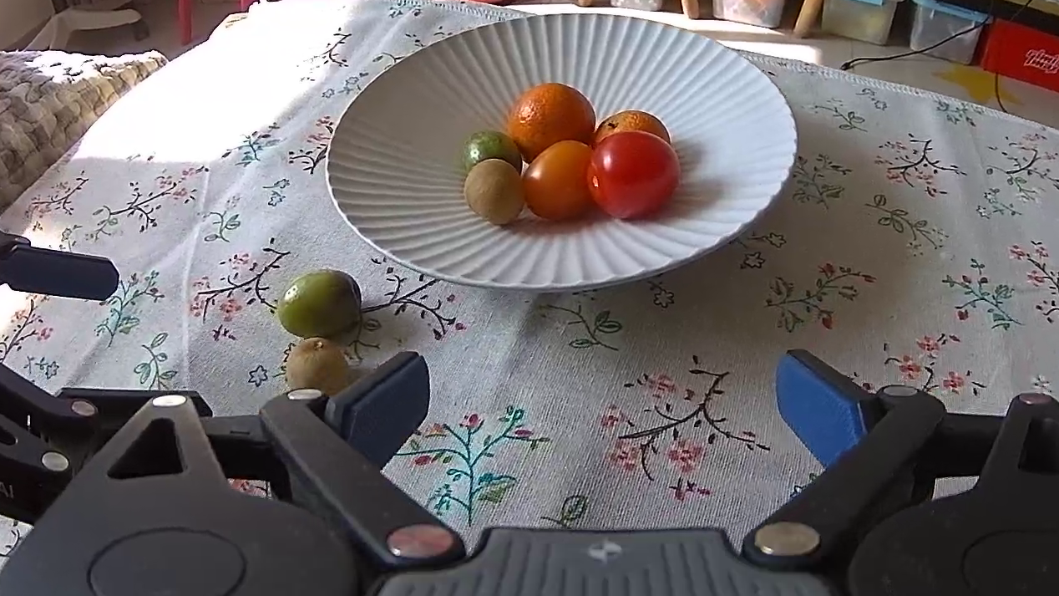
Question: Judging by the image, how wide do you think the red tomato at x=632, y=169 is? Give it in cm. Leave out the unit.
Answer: 3.6

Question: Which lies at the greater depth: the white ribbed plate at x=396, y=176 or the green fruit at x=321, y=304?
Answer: white ribbed plate

